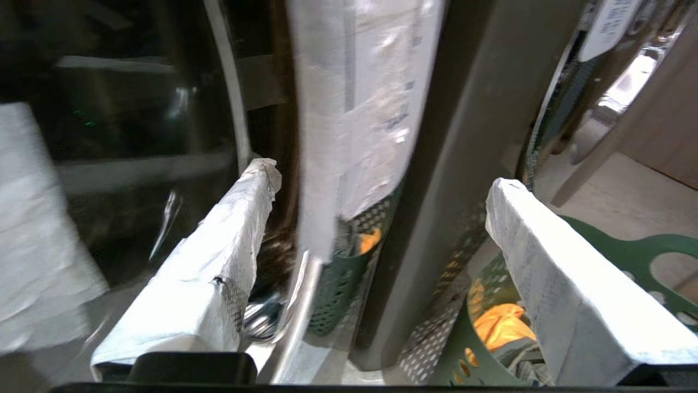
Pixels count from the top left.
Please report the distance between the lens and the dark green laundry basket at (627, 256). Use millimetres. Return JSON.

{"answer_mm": 433}

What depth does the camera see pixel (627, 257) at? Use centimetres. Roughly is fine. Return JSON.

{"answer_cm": 43}

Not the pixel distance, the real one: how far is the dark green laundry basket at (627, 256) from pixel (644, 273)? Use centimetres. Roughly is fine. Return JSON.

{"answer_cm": 3}

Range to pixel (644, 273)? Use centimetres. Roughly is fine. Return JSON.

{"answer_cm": 43}

